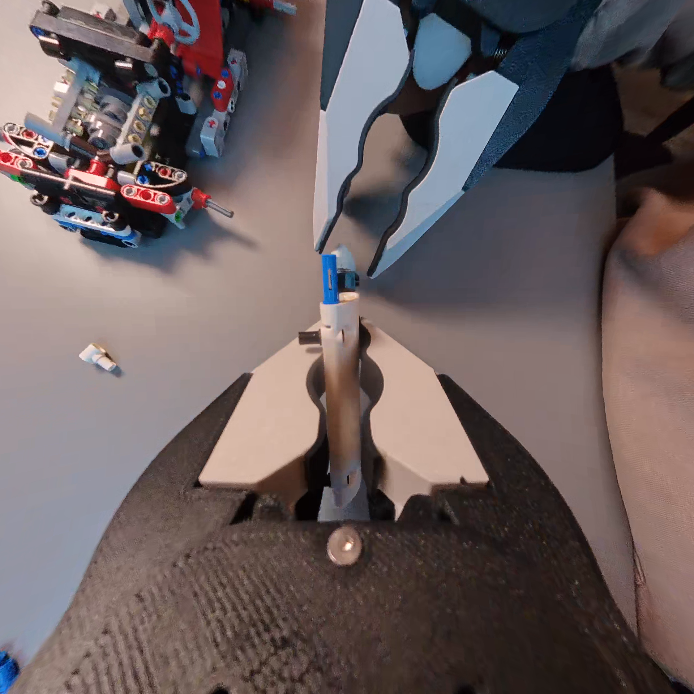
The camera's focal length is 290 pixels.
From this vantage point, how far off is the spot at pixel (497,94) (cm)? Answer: 12.1 cm, roughly.
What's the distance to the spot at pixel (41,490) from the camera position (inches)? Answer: The depth is 5.6 in.
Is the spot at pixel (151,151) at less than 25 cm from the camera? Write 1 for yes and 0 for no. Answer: 1
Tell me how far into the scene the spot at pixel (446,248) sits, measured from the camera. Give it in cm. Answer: About 20.5 cm.
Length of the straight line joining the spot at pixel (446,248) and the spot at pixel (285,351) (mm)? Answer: Roughly 153 mm.
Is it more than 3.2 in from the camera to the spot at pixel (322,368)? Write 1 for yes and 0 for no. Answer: 1
